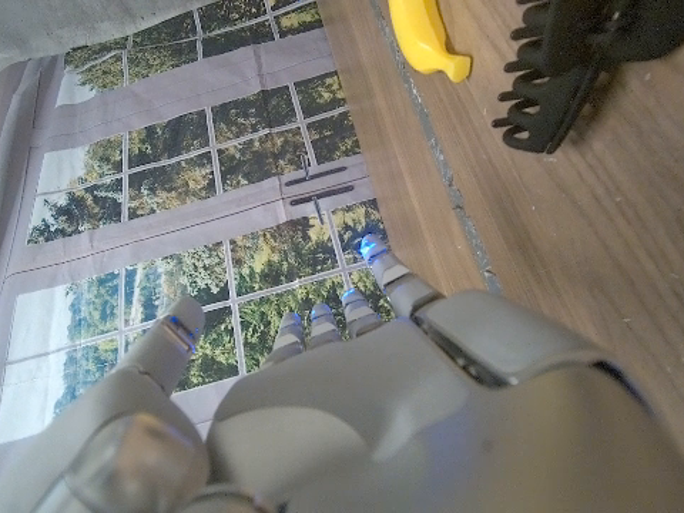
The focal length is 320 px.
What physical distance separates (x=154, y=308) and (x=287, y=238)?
256mm

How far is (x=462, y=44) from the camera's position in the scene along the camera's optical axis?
0.245 meters

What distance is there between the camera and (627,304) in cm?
16.0

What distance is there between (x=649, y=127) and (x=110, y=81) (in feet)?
3.332

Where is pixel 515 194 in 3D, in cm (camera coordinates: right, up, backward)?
(11.1, 3.7, -22.1)

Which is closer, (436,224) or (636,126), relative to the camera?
(636,126)

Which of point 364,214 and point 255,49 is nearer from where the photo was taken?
point 364,214

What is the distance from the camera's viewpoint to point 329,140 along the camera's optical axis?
0.664 metres

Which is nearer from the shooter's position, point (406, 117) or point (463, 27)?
point (463, 27)

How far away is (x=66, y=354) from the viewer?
0.486 meters

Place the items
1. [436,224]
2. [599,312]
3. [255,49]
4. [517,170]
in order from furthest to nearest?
1. [255,49]
2. [436,224]
3. [517,170]
4. [599,312]

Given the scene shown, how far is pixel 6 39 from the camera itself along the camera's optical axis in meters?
0.805

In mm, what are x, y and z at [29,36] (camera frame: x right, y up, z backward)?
(-873, 564, -816)

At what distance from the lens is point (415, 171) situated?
381 mm

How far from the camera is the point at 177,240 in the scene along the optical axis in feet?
1.889

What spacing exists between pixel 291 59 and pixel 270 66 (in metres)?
0.054

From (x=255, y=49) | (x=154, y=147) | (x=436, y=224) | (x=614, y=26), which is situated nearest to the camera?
(x=614, y=26)

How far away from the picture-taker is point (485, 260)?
272mm

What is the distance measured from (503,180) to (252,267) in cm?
42.6

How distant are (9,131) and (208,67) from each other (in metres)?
0.493

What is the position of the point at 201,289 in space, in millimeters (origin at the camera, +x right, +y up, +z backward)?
(-248, -54, -535)

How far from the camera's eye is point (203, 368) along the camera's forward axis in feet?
1.585

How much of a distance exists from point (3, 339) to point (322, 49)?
84.5 centimetres
